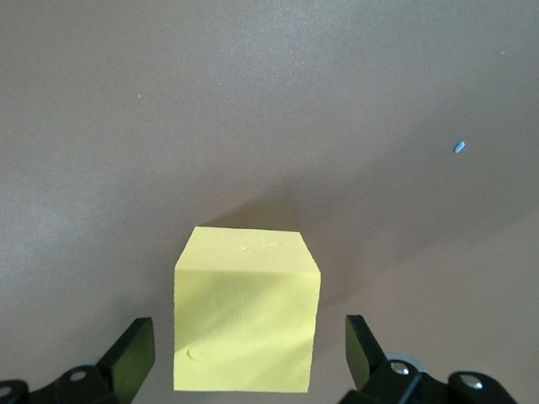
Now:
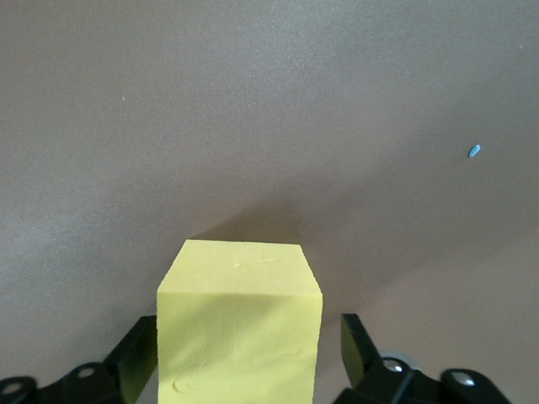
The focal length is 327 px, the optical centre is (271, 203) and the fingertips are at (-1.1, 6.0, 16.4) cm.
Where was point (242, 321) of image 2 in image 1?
[250, 296]
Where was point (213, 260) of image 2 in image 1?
[221, 244]
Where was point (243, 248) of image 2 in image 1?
[248, 234]
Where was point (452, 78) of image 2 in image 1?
[440, 81]
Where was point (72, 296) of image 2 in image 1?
[79, 286]
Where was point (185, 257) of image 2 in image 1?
[196, 241]
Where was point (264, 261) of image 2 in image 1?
[268, 245]
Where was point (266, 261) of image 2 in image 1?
[269, 245]
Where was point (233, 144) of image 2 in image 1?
[239, 139]
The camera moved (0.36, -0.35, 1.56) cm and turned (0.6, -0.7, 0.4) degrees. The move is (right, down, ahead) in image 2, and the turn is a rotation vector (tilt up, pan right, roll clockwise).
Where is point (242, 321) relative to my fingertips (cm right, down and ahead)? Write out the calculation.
In image 1: (250, 296)
Lens distortion: small
With the camera's turn undone = (250, 296) rotated by (-0.6, 0.7, -0.4) degrees = (255, 300)
Disparity in y = 300 - 321 = -21 px
Pixels from centre = 300 - 203 = 97 px
Depth = (focal length × move down - pixels from centre × move ahead) / disparity = (327 × (-0.35) - 97 × 1.56) / (-21) = (-114.45 - 151.32) / (-21) = -265.77 / (-21) = 12.7 cm
Right of the camera = (x - centre x) × depth / focal length = (242 - 271) × 12.7 / 327 = -1.1 cm
Down from the camera = (y - centre y) × depth / focal length = (321 - 203) × 12.7 / 327 = 4.6 cm
From the fingertips = (right, down, depth) - fingertips = (-1.1, 4.6, 12.7) - (-1.1, 6.0, 16.4) = (0.0, -1.4, -3.7) cm
Between the fingers? no
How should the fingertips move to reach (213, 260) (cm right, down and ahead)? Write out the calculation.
In image 1: (221, 244)
Lens distortion: small
With the camera's turn undone = (221, 244) rotated by (-0.6, 0.7, -0.4) degrees = (225, 248)
Disparity in x = 225 - 213 = 12 px
Pixels from centre = 225 - 271 = -46 px
Depth = (focal length × move right - pixels from centre × move ahead) / disparity = (327 × 0.36 - (-46) × 1.56) / 12 = (117.72 - (-71.76)) / 12 = 189.48 / 12 = 15.8 cm
Right of the camera = (x - centre x) × depth / focal length = (213 - 271) × 15.8 / 327 = -2.8 cm
Down from the camera = (y - centre y) × depth / focal length = (260 - 203) × 15.8 / 327 = 2.8 cm
From the fingertips = (right, down, depth) - fingertips = (-2.8, 2.8, 15.8) - (-1.1, 6.0, 16.4) = (-1.7, -3.2, -0.6) cm
Between the fingers? no
